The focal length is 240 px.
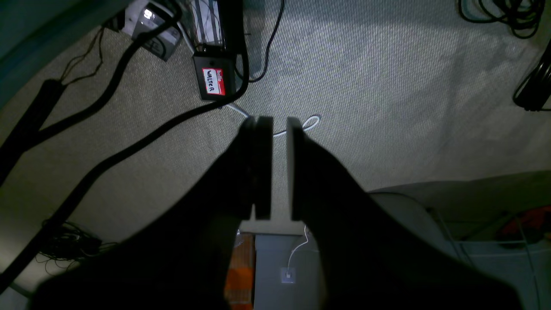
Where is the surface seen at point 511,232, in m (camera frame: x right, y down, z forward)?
(1.479, 0.483, 1.458)

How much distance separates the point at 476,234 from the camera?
1457mm

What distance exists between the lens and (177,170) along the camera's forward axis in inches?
39.10

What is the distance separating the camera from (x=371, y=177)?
106.6 centimetres

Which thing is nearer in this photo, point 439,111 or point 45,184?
point 439,111

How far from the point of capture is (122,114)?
78.7cm

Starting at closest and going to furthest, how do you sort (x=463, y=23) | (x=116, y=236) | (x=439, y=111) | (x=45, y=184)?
(x=463, y=23)
(x=439, y=111)
(x=45, y=184)
(x=116, y=236)

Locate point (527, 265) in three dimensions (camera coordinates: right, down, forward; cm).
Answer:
(148.9, 65.3, 136.8)

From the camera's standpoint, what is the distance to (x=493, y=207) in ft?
4.256

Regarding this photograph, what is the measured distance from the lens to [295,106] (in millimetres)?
779

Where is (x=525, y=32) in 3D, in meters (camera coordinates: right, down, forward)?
(0.671, -0.329, 0.619)

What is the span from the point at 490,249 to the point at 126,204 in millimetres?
2088

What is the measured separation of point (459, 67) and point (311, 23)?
1.529ft

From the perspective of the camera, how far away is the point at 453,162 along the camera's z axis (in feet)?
3.310

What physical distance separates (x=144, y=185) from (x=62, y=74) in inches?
21.08

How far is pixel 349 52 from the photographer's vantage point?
650 millimetres

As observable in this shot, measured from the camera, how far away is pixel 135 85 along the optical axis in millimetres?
708

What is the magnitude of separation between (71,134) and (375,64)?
1056 millimetres

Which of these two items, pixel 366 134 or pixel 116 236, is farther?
pixel 116 236

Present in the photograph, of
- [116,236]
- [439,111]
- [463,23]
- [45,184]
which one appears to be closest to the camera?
[463,23]

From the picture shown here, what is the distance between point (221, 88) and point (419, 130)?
72.2 centimetres

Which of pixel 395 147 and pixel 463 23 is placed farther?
pixel 395 147

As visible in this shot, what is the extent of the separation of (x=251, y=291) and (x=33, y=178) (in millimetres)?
1155
